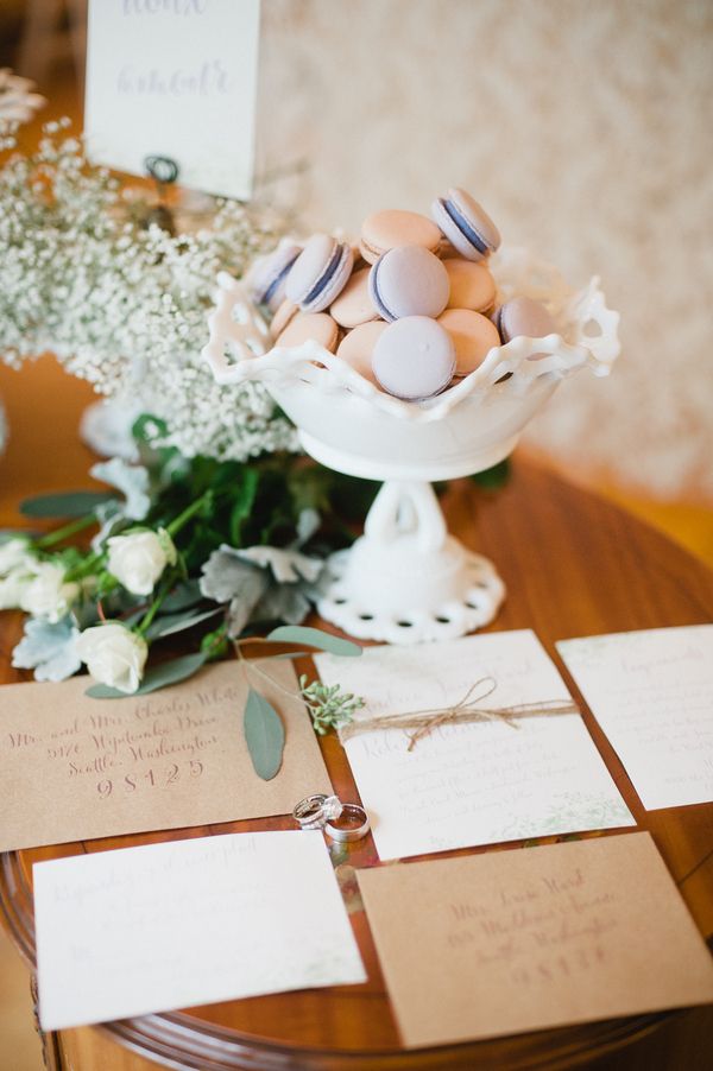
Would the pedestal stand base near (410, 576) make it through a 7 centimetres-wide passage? no
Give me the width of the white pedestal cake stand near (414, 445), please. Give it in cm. Edge to edge, the white pedestal cake stand near (414, 445) spans 20.2 centimetres.
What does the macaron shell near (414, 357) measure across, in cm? Side to side, the width of the macaron shell near (414, 357) is about 4.0 centimetres.
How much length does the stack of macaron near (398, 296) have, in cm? The longest measurement of the stack of macaron near (398, 296) is around 15.0 centimetres.
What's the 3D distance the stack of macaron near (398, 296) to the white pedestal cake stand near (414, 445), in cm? From the stack of macaron near (398, 296) to the white pedestal cake stand near (414, 445) it is 7.7 centimetres.
